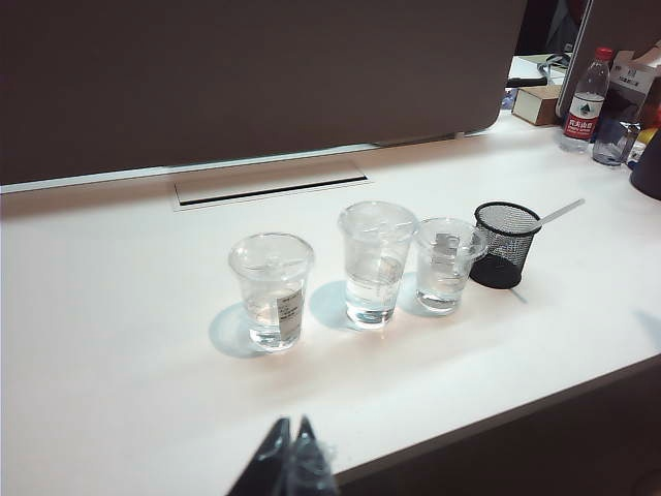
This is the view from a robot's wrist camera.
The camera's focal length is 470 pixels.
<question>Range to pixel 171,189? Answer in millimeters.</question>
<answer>Roughly 904 mm</answer>
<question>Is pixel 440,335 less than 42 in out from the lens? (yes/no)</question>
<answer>Yes</answer>
